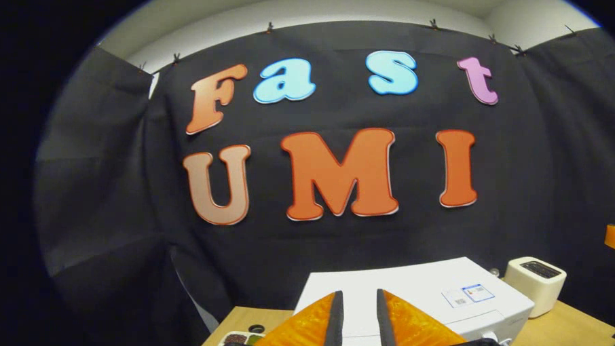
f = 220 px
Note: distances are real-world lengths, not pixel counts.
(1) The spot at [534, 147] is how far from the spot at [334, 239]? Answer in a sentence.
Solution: The 3D distance between the spot at [334, 239] and the spot at [534, 147] comes to 38.3 in.
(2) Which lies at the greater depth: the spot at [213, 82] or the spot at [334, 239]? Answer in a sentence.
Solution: Of the spot at [213, 82] and the spot at [334, 239], the camera is farther from the spot at [213, 82].
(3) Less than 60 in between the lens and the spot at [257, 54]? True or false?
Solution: true
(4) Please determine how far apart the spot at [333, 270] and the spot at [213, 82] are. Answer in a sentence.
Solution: As the crow flies, the spot at [333, 270] to the spot at [213, 82] is 37.9 in.
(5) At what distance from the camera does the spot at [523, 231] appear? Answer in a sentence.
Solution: The spot at [523, 231] sits 20.9 in from the camera.
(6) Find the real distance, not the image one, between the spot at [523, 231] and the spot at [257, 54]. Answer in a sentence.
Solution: distance from the spot at [523, 231] to the spot at [257, 54] is roughly 55.2 in
